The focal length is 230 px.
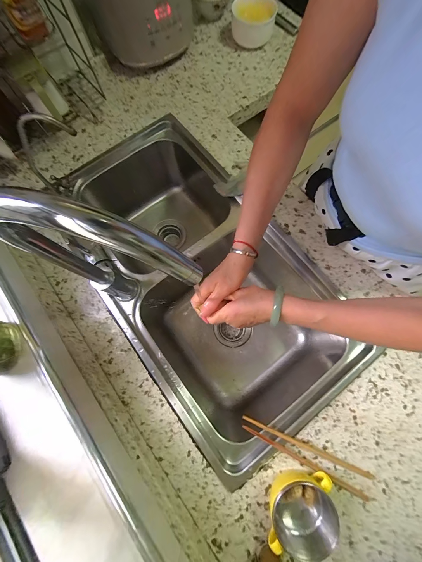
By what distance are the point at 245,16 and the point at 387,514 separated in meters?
1.163

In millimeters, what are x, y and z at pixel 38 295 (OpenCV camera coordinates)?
(-333, 27, 442)

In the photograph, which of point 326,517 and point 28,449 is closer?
point 28,449

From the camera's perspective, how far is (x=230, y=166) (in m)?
0.565

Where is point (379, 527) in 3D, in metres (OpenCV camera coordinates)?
(0.275, 0.404, 0.374)

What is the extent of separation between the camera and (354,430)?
41.2cm

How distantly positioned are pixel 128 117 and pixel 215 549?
3.082 feet

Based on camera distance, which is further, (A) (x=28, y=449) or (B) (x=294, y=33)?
(B) (x=294, y=33)

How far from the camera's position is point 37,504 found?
30.3cm

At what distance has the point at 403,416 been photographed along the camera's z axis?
41.6 cm

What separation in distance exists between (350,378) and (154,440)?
37.9 cm

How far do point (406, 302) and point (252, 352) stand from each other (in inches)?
16.41

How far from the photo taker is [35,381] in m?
0.338

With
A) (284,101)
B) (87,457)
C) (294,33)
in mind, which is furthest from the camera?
(294,33)

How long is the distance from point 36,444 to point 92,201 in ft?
1.766

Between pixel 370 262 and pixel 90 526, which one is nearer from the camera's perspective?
pixel 90 526

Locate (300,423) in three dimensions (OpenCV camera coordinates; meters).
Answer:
(0.162, 0.259, 0.414)

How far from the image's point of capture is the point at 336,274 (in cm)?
48.6

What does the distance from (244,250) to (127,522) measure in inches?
16.20

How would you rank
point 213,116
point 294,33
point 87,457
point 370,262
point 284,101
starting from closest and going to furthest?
1. point 284,101
2. point 87,457
3. point 370,262
4. point 213,116
5. point 294,33

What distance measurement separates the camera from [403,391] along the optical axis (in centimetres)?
42.6

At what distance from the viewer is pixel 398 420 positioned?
41.5 centimetres

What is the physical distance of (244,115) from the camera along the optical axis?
0.636m
